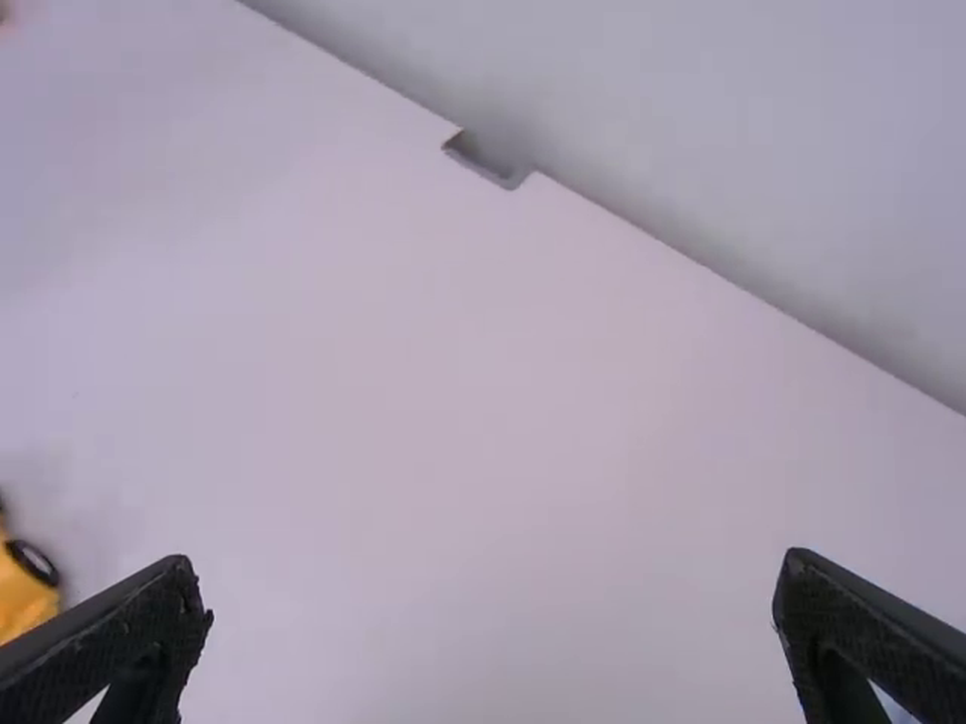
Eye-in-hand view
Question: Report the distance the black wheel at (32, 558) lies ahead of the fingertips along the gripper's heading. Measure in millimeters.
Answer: 127 millimeters

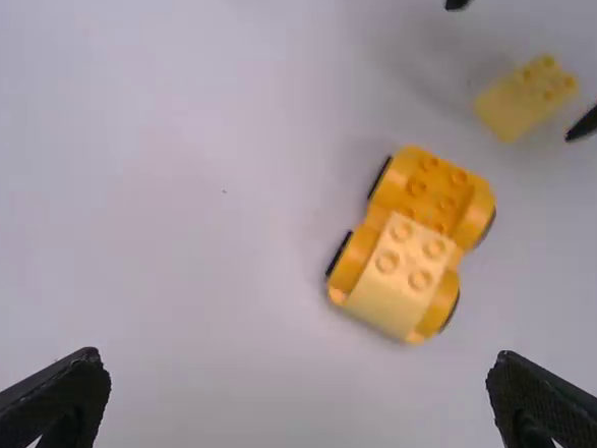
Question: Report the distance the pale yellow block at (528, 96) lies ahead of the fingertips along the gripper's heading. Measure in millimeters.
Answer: 157 millimeters

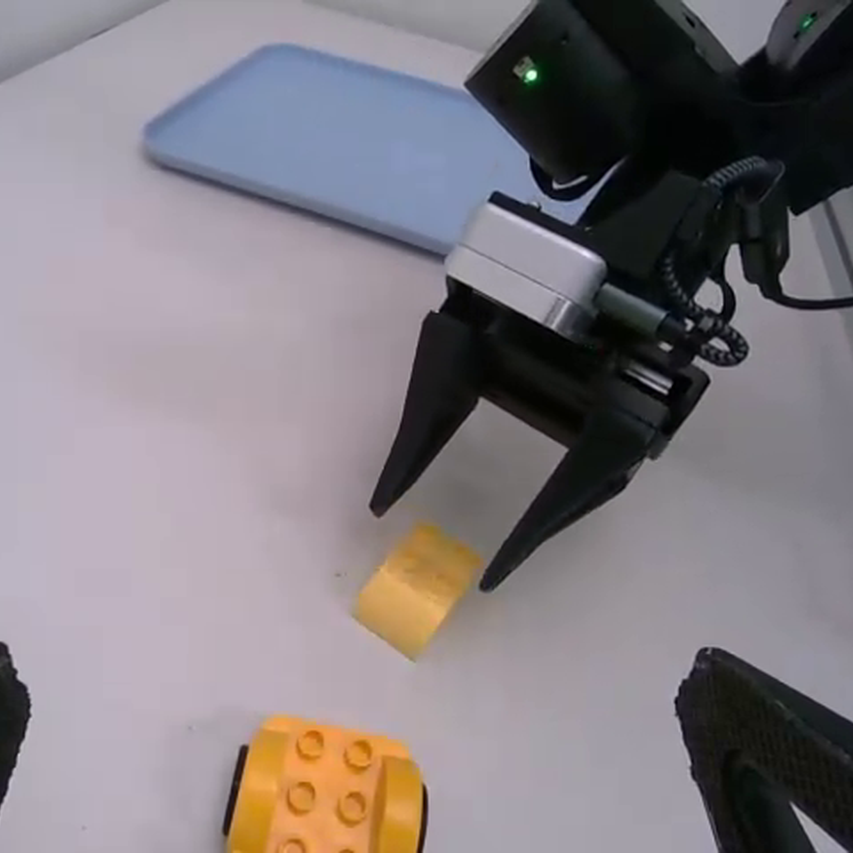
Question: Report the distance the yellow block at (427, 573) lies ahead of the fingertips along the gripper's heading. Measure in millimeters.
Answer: 149 millimeters

